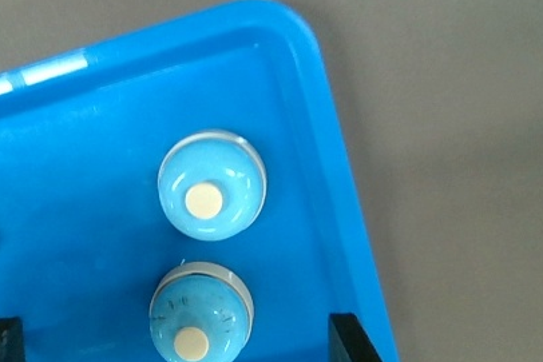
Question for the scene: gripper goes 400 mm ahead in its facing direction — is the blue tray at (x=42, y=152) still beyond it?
No.
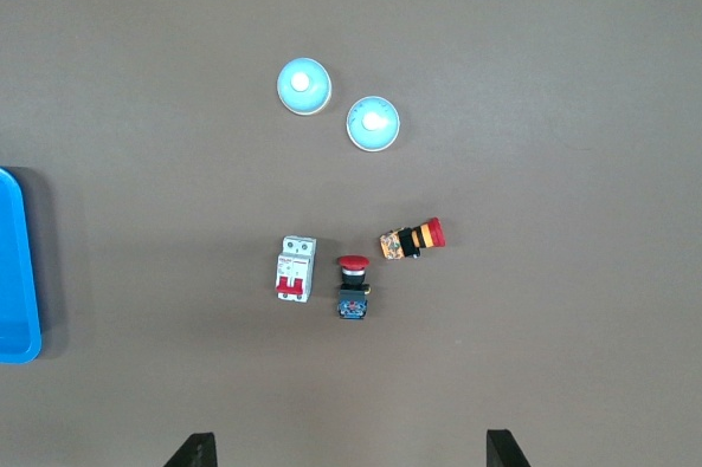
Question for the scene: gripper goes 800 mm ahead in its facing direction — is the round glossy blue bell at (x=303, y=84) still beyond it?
No.
